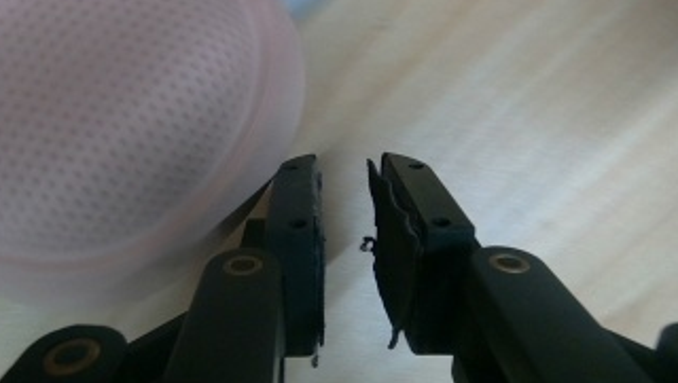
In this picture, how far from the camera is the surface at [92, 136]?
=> 0.086 m
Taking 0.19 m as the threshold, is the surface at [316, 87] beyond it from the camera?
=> no
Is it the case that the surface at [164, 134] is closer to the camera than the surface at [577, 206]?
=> yes
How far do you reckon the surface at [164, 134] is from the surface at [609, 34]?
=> 0.135 m
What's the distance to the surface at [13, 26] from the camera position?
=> 0.083 m
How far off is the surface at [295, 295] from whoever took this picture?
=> 0.079 m
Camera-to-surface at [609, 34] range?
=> 0.146 m
